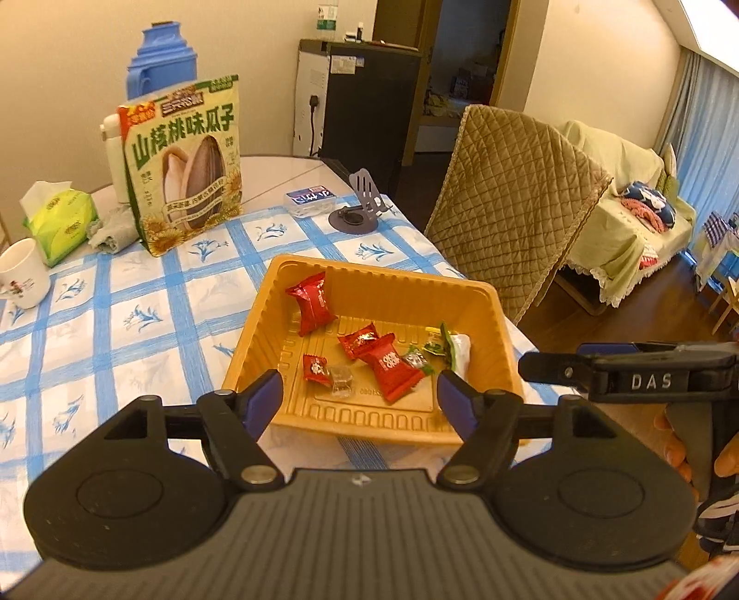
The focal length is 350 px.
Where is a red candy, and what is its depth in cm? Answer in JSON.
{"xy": [317, 315], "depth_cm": 39.3}
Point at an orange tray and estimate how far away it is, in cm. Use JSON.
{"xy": [404, 303], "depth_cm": 42.2}
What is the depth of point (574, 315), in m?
1.66
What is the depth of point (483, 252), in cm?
92.7
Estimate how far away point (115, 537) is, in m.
0.04
